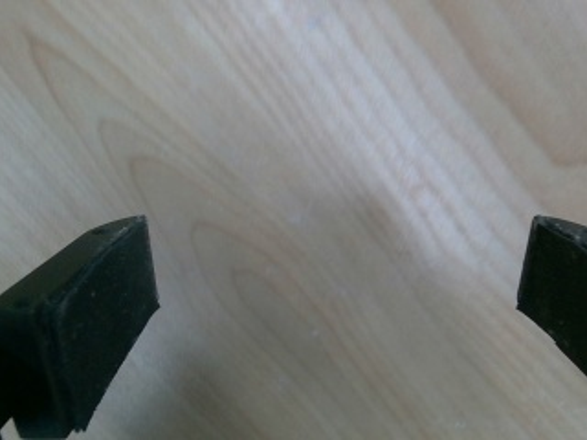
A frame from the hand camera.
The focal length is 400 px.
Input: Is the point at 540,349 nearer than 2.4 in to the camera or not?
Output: no
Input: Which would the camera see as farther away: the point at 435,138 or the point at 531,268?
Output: I think the point at 435,138.
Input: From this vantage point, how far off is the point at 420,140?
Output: 5.4 in from the camera.
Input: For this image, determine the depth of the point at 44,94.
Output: Depth: 5.1 in.
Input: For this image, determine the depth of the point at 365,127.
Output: It's roughly 5.4 in from the lens.
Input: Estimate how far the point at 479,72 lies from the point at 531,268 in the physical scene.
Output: Roughly 3.1 in.
